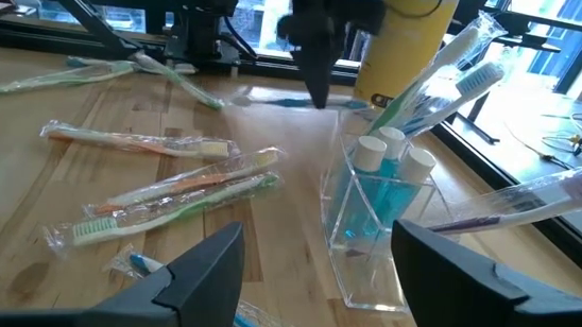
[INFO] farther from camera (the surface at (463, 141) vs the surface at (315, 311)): the surface at (463, 141)
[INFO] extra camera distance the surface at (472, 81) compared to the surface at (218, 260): 18 cm
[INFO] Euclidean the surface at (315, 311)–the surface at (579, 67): 547 cm
